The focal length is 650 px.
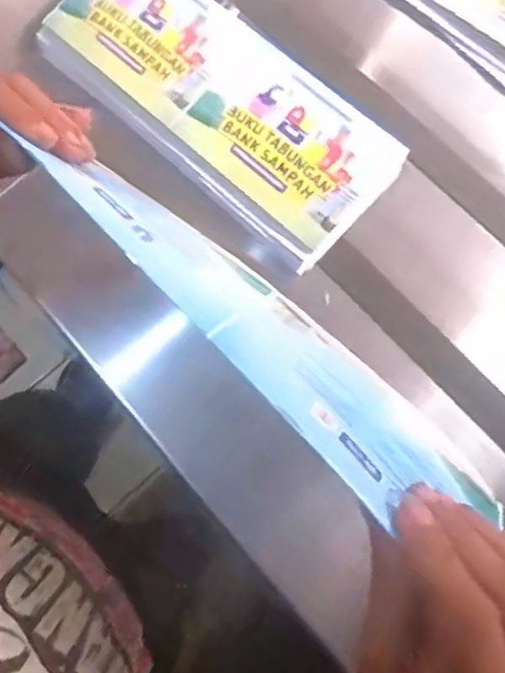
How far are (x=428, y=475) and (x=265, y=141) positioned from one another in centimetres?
30.3

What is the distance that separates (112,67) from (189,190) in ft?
0.405

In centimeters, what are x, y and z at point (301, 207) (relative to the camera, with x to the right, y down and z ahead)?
(3.6, -10.1, 50.3)

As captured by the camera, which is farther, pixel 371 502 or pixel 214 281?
pixel 214 281

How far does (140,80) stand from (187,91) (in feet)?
0.134

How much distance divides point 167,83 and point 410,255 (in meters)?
0.346

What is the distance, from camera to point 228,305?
299 millimetres

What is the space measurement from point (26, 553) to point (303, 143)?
0.350 m

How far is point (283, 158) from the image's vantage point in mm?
507

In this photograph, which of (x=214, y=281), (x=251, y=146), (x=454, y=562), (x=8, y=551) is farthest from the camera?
(x=251, y=146)

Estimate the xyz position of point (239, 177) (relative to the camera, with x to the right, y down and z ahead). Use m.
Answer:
(-0.011, -0.126, 0.506)

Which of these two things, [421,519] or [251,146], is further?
[251,146]

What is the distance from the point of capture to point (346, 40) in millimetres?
552

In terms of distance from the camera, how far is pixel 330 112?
510 mm

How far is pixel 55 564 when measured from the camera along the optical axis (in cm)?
37.7

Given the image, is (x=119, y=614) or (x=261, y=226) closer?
(x=119, y=614)

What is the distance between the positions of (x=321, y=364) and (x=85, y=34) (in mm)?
379

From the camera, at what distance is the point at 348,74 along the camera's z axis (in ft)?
1.803

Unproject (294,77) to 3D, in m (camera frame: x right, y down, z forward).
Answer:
(0.033, -0.209, 0.515)

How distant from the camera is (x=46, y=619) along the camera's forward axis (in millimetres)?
330

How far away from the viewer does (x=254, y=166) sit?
0.507 meters

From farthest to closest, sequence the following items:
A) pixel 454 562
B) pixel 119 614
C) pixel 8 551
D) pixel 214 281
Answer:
pixel 119 614 → pixel 8 551 → pixel 214 281 → pixel 454 562

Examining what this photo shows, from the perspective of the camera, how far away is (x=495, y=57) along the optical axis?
549mm
